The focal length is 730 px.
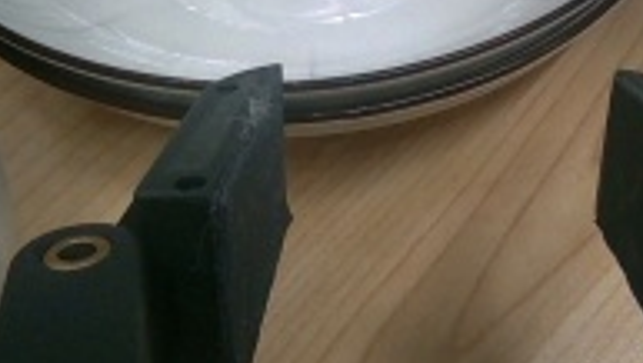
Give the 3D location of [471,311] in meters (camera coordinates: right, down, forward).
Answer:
(0.028, 0.024, 0.137)

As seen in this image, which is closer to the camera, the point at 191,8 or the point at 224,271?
the point at 224,271

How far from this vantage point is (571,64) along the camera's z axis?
0.528 feet

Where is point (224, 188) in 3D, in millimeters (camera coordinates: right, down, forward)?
(-9, 0, 74)

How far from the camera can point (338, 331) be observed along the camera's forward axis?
0.453ft

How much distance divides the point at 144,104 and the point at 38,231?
0.05 meters

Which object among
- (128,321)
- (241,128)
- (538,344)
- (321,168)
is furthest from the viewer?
(321,168)

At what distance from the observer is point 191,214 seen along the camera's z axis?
0.237 feet

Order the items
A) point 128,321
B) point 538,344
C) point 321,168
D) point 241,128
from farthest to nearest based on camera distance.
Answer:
1. point 321,168
2. point 538,344
3. point 241,128
4. point 128,321

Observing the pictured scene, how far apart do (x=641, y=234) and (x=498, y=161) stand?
0.211 ft

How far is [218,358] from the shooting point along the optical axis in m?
0.08

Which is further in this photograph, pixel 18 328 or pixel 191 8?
pixel 191 8

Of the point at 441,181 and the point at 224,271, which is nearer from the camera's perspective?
the point at 224,271

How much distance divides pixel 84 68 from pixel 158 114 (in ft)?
0.05

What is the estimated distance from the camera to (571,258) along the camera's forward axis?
0.459 feet

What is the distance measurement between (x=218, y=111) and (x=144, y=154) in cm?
7.6

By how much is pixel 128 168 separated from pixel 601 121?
10.3cm

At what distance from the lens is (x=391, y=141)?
0.513ft

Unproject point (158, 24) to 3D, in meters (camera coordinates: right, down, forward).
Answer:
(-0.035, -0.034, 0.158)

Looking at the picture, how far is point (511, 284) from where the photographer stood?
0.14m

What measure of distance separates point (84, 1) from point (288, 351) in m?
0.09

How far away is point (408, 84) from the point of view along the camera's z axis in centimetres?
11.8

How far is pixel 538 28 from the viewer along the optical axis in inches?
4.67
